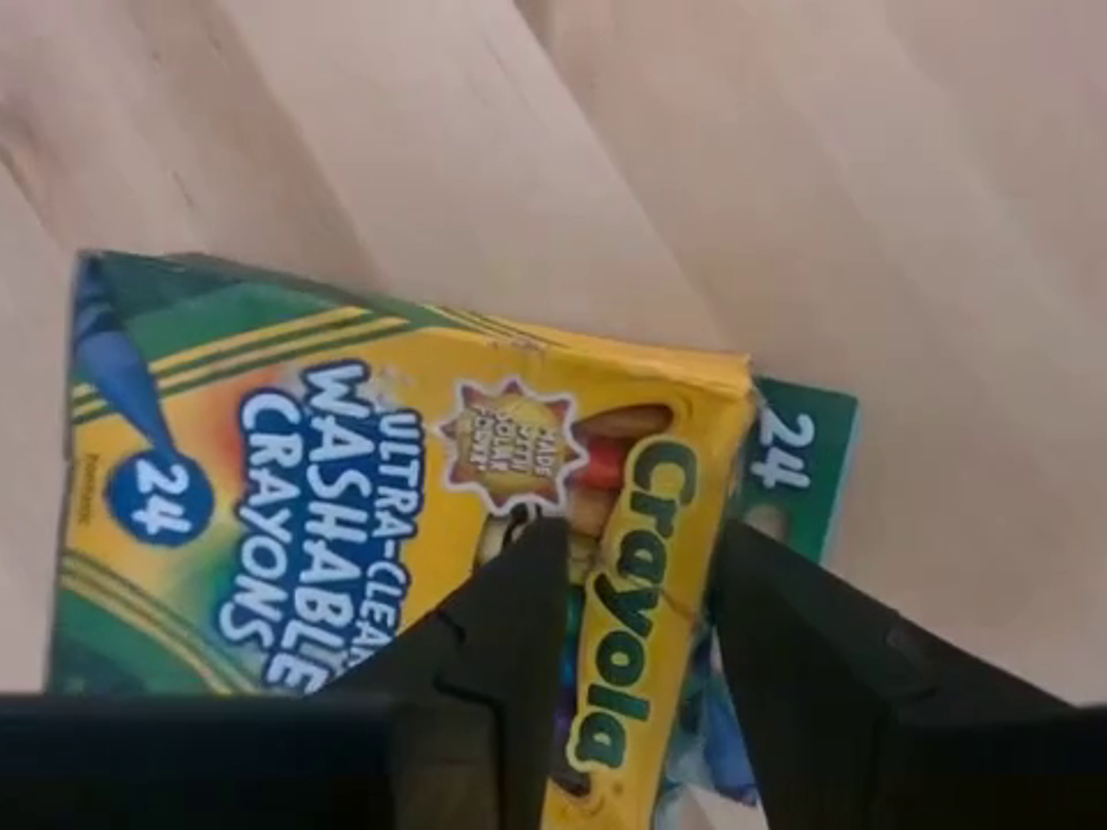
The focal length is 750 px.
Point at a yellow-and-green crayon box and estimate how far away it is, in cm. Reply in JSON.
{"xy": [326, 439], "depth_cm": 10.5}
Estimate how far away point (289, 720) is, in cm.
3.4
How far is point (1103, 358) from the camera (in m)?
0.111
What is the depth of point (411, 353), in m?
0.102
